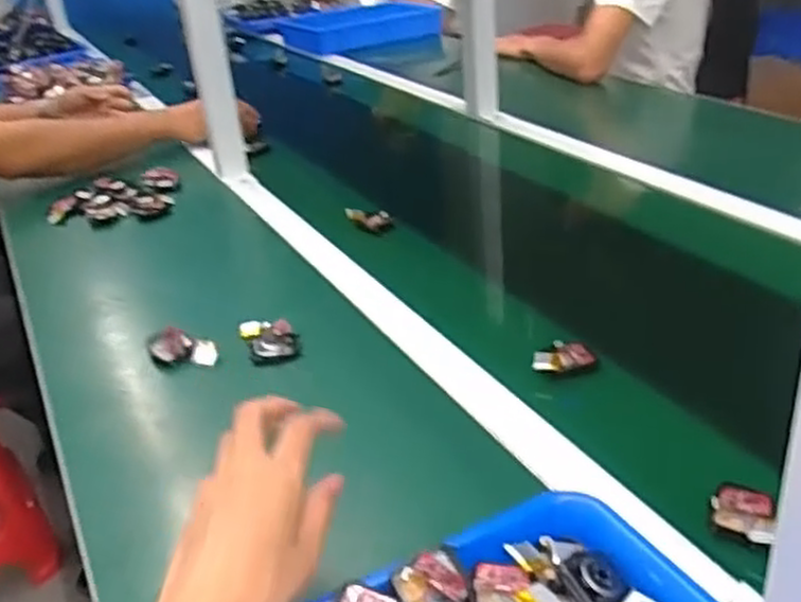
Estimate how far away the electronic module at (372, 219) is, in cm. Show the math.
Edges: (346, 218), (393, 221)
True size: about 5.8 cm
Size in pixels = sqrt((393 - 346)^2 + (221 - 218)^2) = 47 px
Focal length: about 810 px
Distance from the camera = focal length * true size / size in pixels = 810 * 5.8 / 47 = 100.0 cm
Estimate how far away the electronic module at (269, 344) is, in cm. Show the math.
Edges: (240, 337), (299, 337)
True size: about 5.6 cm
Size in pixels = 299 - 240 = 59 px
Distance from the camera = focal length * true size / size in pixels = 810 * 5.6 / 59 = 76.9 cm
